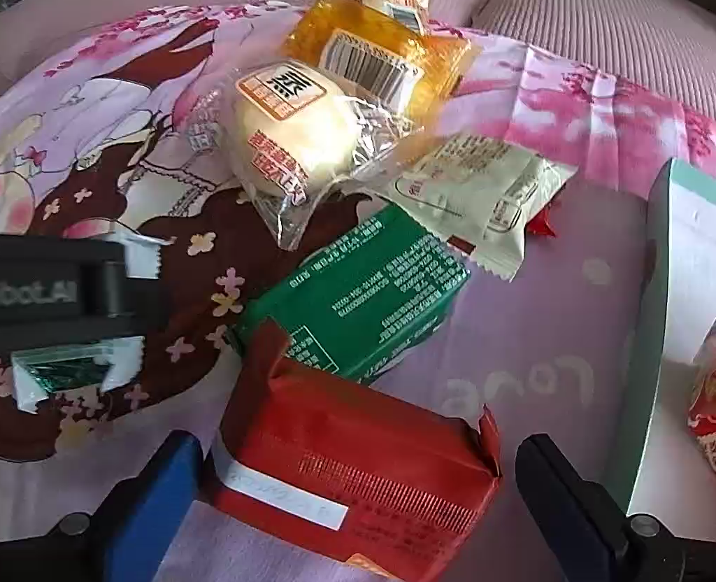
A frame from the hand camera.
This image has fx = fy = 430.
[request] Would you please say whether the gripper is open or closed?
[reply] The gripper is open.
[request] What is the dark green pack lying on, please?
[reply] A patterned cloth
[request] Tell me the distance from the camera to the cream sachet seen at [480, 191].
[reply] The depth is 14.5 centimeters.
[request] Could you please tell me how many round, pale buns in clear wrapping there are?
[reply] One bun
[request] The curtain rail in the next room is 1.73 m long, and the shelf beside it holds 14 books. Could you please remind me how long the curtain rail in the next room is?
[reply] The curtain rail is 1.73 m long.
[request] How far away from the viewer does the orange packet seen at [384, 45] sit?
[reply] Depth: 17.7 centimeters.
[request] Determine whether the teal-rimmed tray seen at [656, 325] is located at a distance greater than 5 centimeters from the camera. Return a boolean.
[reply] True
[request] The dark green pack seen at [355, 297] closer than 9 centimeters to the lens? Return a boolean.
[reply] False
